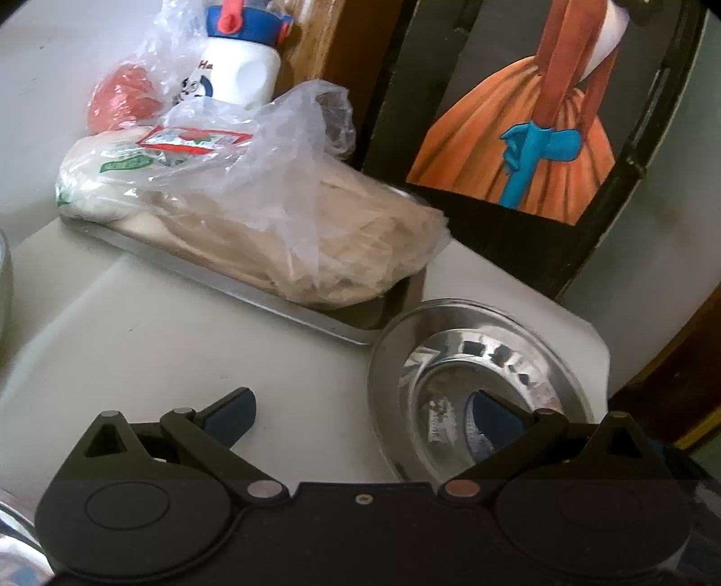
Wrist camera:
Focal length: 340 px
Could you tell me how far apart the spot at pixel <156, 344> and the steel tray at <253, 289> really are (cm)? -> Around 6.7 cm
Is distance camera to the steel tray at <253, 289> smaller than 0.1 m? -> No
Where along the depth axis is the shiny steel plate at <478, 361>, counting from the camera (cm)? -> Around 22.2 cm
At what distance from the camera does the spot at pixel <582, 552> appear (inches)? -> Around 1.4 in
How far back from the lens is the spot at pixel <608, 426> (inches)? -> Around 2.8 in
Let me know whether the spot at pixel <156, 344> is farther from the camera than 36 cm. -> No
